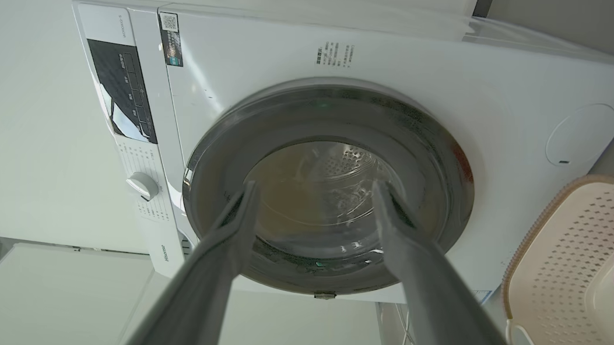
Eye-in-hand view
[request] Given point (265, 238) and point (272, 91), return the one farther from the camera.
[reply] point (265, 238)
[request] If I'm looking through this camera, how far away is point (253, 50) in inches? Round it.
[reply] 15
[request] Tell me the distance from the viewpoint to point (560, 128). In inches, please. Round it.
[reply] 17
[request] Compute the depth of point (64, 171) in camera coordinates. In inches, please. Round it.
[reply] 57
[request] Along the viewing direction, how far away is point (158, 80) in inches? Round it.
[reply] 16
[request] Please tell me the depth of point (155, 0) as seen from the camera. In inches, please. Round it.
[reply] 16
